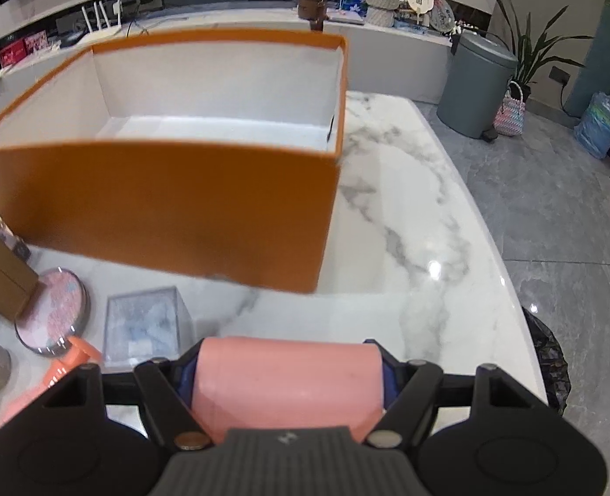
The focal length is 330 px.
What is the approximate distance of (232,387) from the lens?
99 mm

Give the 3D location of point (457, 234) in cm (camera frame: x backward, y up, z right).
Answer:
(-28.0, 1.4, 14.0)

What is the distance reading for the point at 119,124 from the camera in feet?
1.144

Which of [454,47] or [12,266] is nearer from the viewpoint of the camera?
[12,266]

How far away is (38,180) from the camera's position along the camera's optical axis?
0.162m

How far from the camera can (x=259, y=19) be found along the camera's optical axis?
1.037 meters

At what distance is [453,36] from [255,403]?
1.456 metres

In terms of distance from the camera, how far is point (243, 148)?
5.43 inches

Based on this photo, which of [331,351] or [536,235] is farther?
[536,235]

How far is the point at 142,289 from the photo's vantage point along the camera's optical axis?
0.221 meters

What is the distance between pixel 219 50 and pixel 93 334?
28.8cm

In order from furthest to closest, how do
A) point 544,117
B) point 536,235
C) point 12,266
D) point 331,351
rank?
point 544,117 → point 536,235 → point 12,266 → point 331,351

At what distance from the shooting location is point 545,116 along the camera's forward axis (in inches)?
61.51

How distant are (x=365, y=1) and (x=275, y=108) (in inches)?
49.33

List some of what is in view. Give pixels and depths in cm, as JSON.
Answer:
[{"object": "open orange box", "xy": [171, 210], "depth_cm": 17.5}, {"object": "pink case", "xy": [290, 387], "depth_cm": 10.1}]

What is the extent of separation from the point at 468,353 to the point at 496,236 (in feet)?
2.595

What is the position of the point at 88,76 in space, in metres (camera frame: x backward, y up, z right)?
(-0.288, 0.209, -0.251)

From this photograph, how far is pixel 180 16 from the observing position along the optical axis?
3.582 feet
